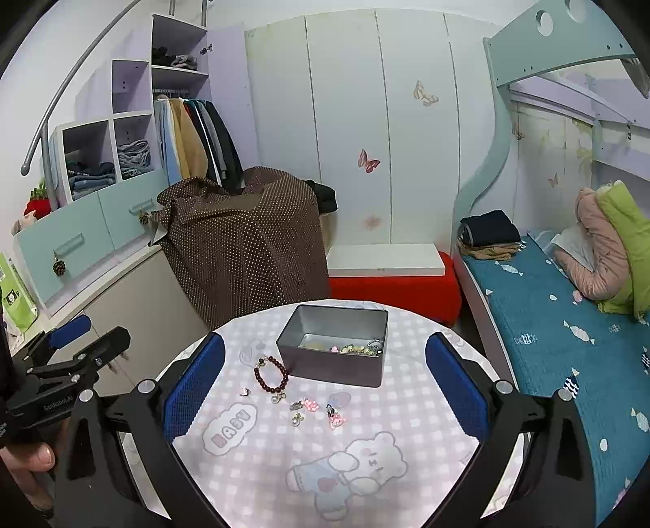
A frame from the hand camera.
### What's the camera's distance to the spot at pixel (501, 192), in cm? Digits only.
114.3

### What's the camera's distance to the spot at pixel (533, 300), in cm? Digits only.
74.9

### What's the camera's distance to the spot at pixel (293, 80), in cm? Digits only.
111.0

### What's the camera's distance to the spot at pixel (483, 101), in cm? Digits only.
93.9

